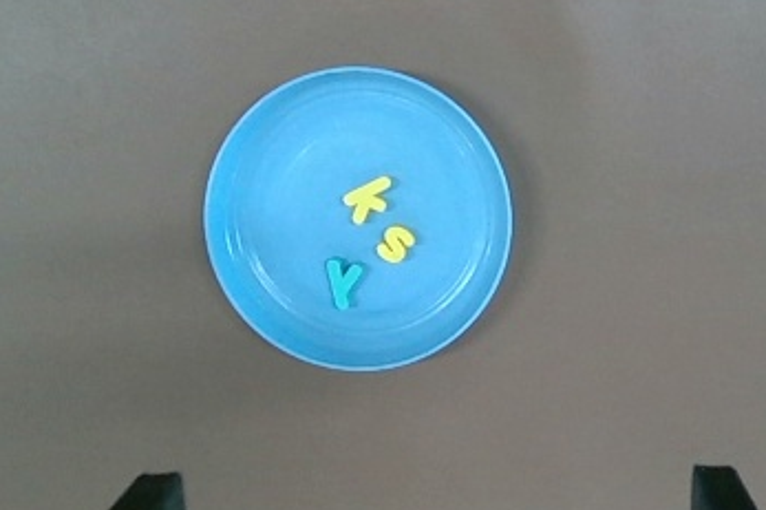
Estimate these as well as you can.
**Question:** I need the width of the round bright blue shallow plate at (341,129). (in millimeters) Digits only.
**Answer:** 196

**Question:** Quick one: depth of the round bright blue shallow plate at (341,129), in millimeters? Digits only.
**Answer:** 562

